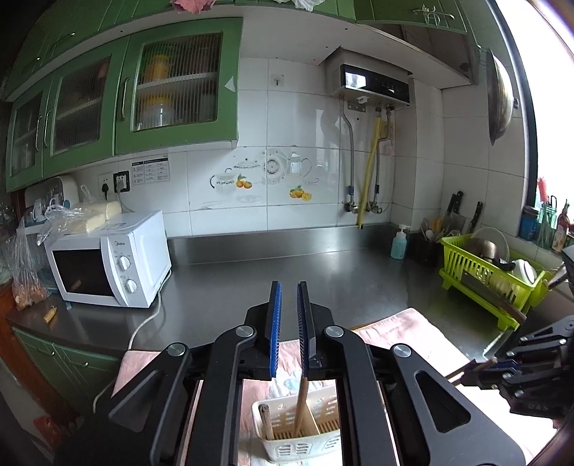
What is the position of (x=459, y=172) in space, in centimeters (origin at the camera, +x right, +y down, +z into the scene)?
(84.1, -29.1, 82.9)

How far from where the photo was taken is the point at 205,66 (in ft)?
1.57

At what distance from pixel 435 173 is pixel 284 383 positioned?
110.6 cm

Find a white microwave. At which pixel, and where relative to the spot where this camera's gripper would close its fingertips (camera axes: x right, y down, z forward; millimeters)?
(111, 261), offset (-503, 49, 340)

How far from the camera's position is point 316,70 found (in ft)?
2.60

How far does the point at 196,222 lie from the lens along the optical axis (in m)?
0.88

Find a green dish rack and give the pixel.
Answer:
[484, 277]

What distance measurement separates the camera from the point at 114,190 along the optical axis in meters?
0.73

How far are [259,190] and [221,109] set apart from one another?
1.446 feet

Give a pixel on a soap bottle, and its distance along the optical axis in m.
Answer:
[398, 244], 0.943 m

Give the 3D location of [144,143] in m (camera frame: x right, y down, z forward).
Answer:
(-0.388, -0.236, 0.466)

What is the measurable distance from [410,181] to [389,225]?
266mm

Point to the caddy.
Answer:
[305,443]

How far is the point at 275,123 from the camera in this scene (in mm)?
836

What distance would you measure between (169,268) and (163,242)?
0.12m

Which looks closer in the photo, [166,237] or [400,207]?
[166,237]

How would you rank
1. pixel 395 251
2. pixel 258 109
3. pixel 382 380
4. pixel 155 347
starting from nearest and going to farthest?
pixel 382 380 → pixel 155 347 → pixel 258 109 → pixel 395 251

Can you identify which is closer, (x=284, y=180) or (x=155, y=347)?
(x=155, y=347)

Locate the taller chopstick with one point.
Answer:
(299,405)

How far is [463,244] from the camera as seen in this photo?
0.71 metres

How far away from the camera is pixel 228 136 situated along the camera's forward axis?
1.715ft

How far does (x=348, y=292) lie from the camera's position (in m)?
0.70
